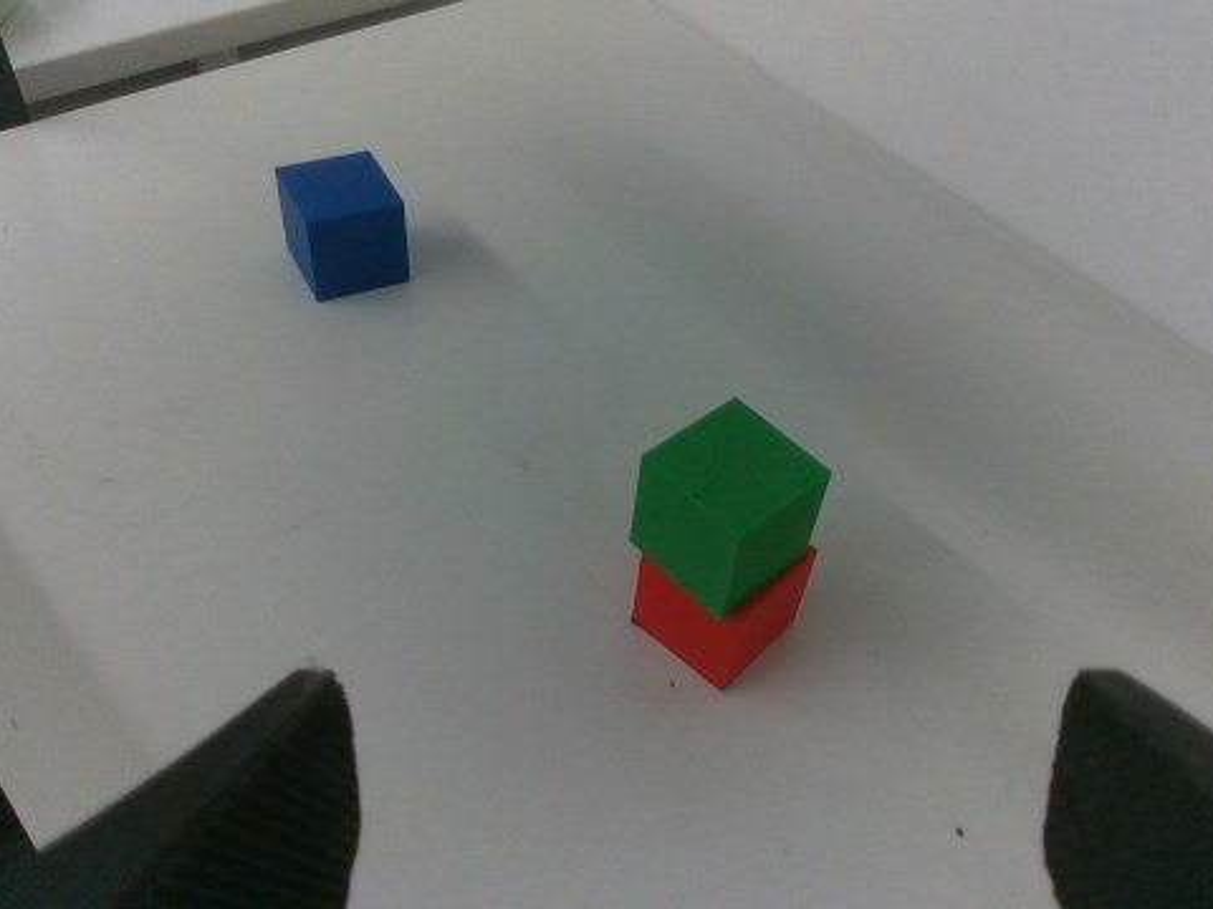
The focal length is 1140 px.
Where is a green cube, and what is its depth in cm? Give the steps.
Pixel: (731, 481)
Endpoints: (661, 566), (788, 440)
Size in pixels = sqrt((788 - 661)^2 + (566 - 440)^2) = 179 px
Real size ≈ 6.6 cm
Distance from the camera = focal length * real size / size in pixels = 1140 * 6.6 / 179 = 42.0 cm
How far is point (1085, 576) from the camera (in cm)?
52.7
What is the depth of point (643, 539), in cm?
42.9
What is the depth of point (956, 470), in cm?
56.3
